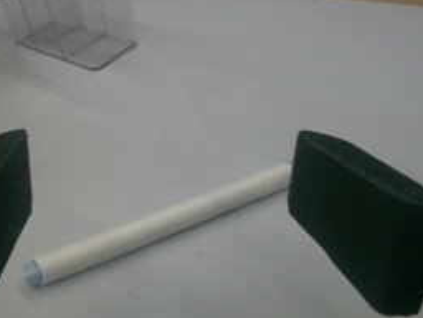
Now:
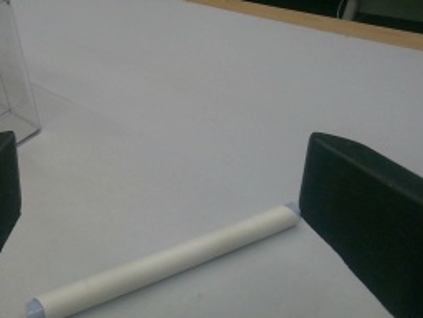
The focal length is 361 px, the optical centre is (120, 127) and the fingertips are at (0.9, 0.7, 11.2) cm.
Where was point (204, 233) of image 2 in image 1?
[203, 195]
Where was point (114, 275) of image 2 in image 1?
[111, 235]
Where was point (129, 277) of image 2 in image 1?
[126, 237]
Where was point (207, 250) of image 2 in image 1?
[204, 209]
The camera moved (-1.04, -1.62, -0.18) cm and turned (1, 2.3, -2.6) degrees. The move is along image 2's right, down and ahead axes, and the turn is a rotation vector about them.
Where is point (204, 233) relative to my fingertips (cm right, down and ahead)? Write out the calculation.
Match in image 1: (203, 195)
Lens distortion: small
Corrected for the turn = (203, 195) rotated by (-1, -2.3, 2.6) degrees = (185, 204)
Disparity in y = 204 − 233 = -29 px
Pixels from centre = 204 − 127 = 77 px
Depth = (focal length × move down − pixels from centre × move ahead) ÷ disparity = (361 × (-1.62) − 77 × (-0.18)) ÷ (-29) = (-584.82 − (-13.86)) ÷ (-29) = -570.96 ÷ (-29) = 19.7 cm
Right of the camera = (x − centre x) × depth ÷ focal length = (204 − 120) × 19.7 ÷ 361 = 4.6 cm
Down from the camera = (y − centre y) × depth ÷ focal length = (233 − 127) × 19.7 ÷ 361 = 5.8 cm
Offset = (right, down, depth) − fingertips = (4.6, 5.8, 19.7) − (0.9, 0.7, 11.2) = (3.7, 5.1, 8.5) cm
If I closed now, would that point be between the fingertips? no
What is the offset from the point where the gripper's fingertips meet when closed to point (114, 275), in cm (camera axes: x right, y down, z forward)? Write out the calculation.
Match in image 1: (111, 235)
Lens distortion: small
Corrected for the turn = (111, 235) rotated by (-1, -2.3, 2.6) degrees = (91, 241)
Disparity in y = 241 − 275 = -34 px
Pixels from centre = 241 − 127 = 114 px
Depth = (focal length × move down − pixels from centre × move ahead) ÷ disparity = (361 × (-1.62) − 114 × (-0.18)) ÷ (-34) = (-584.82 − (-20.52)) ÷ (-34) = -564.3 ÷ (-34) = 16.6 cm
Right of the camera = (x − centre x) × depth ÷ focal length = (114 − 120) × 16.6 ÷ 361 = -0.3 cm
Down from the camera = (y − centre y) × depth ÷ focal length = (275 − 127) × 16.6 ÷ 361 = 6.8 cm
Offset = (right, down, depth) − fingertips = (-0.3, 6.8, 16.6) − (0.9, 0.7, 11.2) = (-1.2, 6.1, 5.4) cm
If I closed now, would that point be between the fingertips? no
